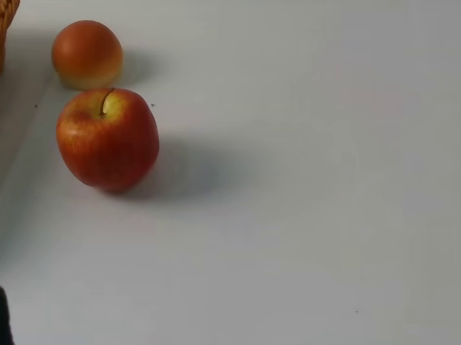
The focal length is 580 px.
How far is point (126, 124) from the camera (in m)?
0.433
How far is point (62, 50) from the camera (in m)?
0.544
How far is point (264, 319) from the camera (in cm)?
38.7
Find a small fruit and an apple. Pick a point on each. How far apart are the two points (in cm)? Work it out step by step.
Small fruit: pixel (88, 53), depth ~ 54.2 cm
Apple: pixel (107, 138), depth ~ 42.5 cm
Offset in the image plane ~ 9.1 cm
Depth offset = 54.2 - 42.5 = 11.7 cm
Straight-line distance = sqrt(offset in the image plane**2 + depth offset**2) = sqrt(9.1**2 + 11.7**2) = 14.8 cm
